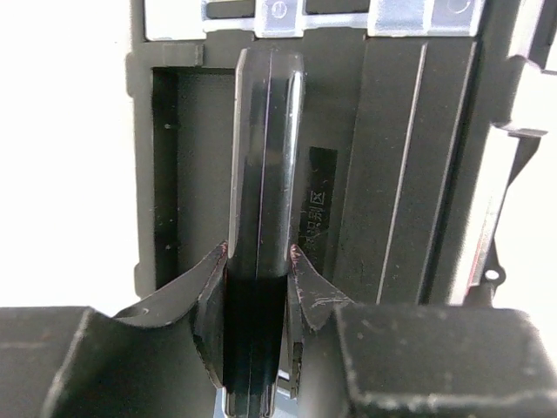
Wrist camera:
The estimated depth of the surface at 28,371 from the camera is 30 millimeters.
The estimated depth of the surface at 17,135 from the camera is 262 millimeters.
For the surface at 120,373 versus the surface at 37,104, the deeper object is the surface at 37,104.
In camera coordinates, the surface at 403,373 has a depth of 30 millimeters.
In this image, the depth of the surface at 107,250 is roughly 350 millimeters.
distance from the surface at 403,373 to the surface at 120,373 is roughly 36 millimeters
